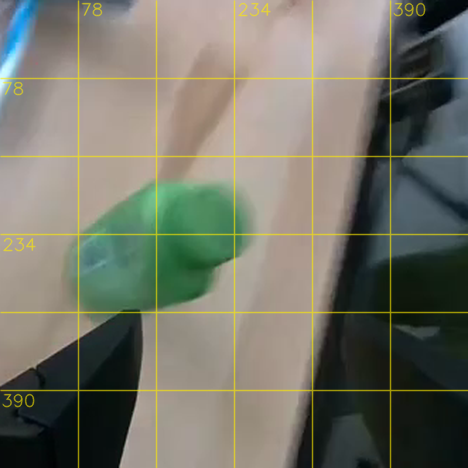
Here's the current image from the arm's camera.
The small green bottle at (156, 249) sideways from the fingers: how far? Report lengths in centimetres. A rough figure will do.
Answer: My estimate is 2 cm to the left.
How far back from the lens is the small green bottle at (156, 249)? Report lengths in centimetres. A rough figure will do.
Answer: The small green bottle at (156, 249) sits about 13 cm away.
